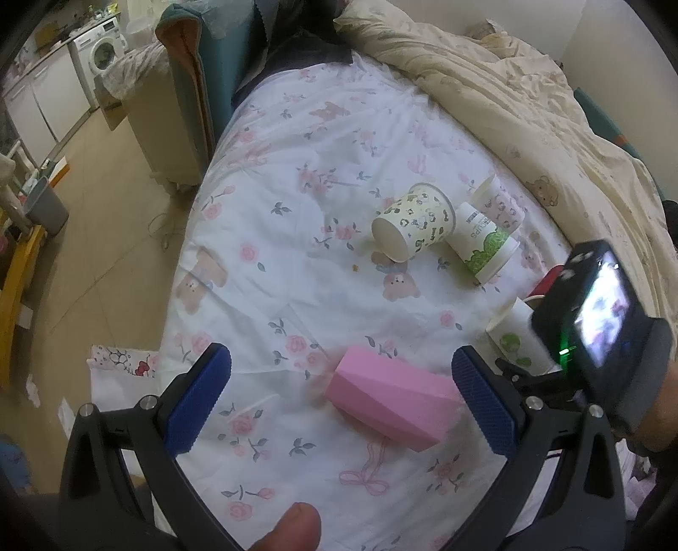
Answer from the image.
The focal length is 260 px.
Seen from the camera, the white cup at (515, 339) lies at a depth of 21cm.
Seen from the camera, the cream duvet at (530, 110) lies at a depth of 45cm.
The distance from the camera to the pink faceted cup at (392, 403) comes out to 17cm.
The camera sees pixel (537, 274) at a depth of 32cm.
